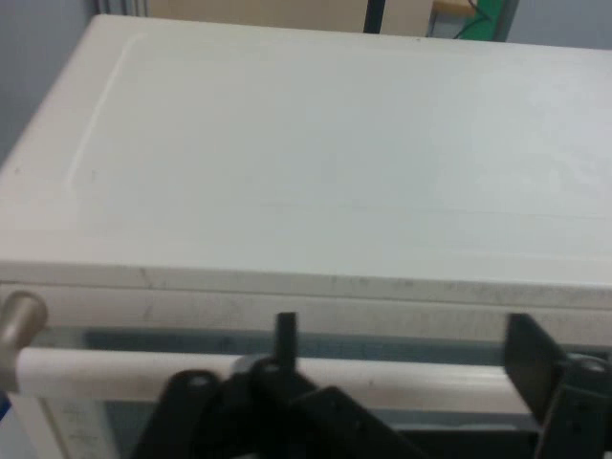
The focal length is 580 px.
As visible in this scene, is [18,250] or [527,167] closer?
[18,250]

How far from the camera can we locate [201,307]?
1.022 feet

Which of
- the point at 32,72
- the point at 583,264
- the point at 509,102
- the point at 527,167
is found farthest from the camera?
the point at 32,72

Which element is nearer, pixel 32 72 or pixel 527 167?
pixel 527 167

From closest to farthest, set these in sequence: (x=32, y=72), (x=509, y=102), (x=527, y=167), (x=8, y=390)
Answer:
(x=8, y=390)
(x=527, y=167)
(x=509, y=102)
(x=32, y=72)

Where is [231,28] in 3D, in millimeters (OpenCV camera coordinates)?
(-65, -176, 510)

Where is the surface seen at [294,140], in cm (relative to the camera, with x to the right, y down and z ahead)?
(-0.8, -6.0, 38.7)

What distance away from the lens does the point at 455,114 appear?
42.7 centimetres

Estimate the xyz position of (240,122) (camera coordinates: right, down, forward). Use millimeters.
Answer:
(-45, -73, 398)

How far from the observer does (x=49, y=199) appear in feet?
1.07

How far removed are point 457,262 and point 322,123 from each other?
148 millimetres

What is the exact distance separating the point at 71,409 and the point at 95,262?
0.483 feet

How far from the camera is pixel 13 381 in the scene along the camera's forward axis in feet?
0.88

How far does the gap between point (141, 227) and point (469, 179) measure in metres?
0.20

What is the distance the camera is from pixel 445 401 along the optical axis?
28.3 cm

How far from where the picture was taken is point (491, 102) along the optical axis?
1.453 ft

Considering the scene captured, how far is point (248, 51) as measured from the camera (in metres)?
0.48

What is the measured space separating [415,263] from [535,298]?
6.7cm

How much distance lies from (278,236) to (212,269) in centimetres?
4.2

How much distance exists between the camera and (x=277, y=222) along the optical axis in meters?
0.33

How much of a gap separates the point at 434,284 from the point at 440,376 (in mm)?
49

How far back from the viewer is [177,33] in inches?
19.36

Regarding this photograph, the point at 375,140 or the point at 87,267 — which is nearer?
the point at 87,267
